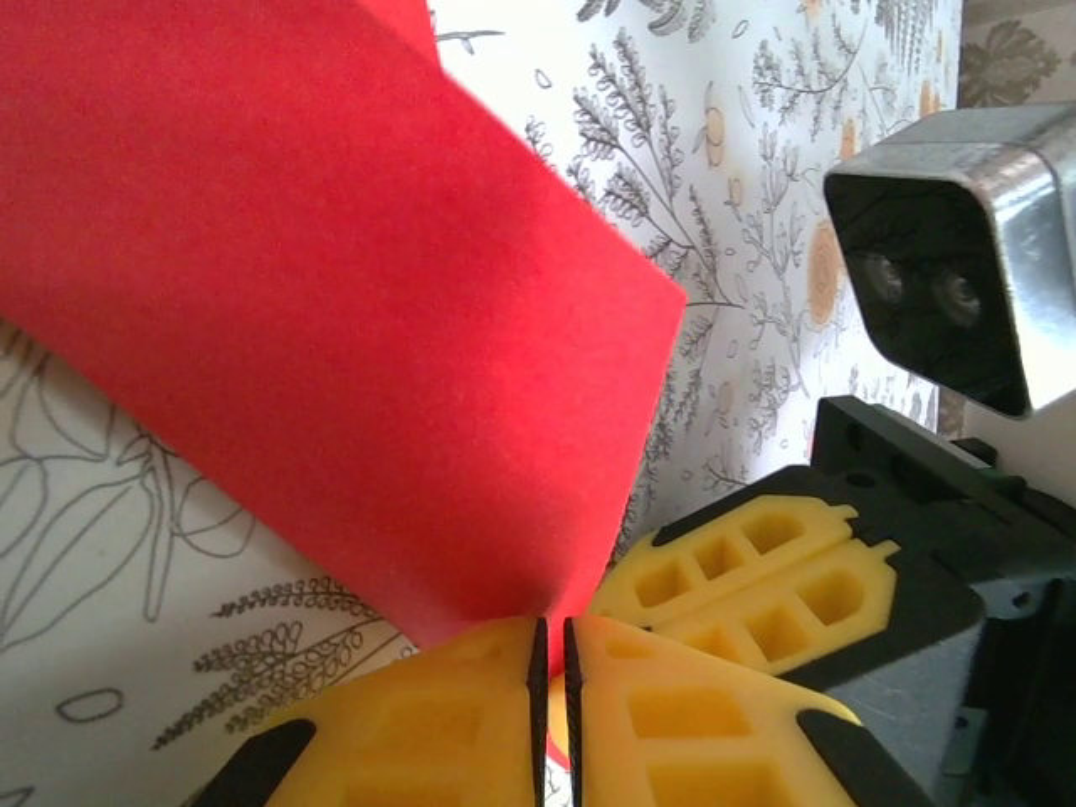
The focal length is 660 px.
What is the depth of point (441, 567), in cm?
8.4
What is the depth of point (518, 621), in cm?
8.6
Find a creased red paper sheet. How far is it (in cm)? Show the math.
Position in the image: (281, 239)
Endpoints: (183, 454), (466, 95)
Size in the image = √((466 − 183)² + (454 − 95)²) = 457 px
Real size ≈ 4.7 cm
Depth = focal length × real size ÷ size in the image = 660 × 4.7 ÷ 457 = 6.8 cm
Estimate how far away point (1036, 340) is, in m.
0.09
